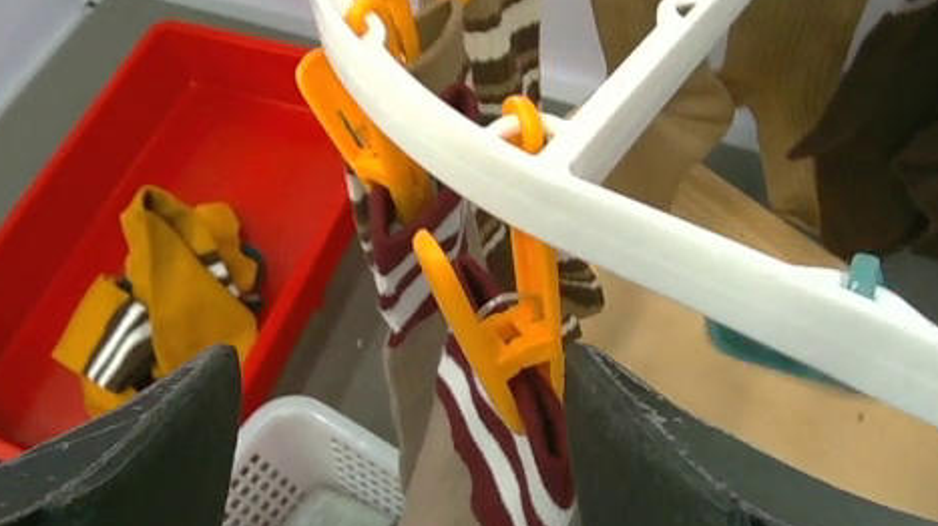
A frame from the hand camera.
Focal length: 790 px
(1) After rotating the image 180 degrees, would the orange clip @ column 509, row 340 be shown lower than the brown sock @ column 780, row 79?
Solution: no
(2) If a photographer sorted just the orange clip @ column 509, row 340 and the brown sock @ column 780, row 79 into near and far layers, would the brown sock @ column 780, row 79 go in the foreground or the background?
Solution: the background
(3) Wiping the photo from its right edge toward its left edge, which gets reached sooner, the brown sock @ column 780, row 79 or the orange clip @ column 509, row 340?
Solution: the brown sock
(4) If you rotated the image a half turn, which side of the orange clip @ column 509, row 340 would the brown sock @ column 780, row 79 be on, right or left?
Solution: left
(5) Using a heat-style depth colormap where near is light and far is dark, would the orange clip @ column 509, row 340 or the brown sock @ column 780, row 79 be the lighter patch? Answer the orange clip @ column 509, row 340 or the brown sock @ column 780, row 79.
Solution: the orange clip
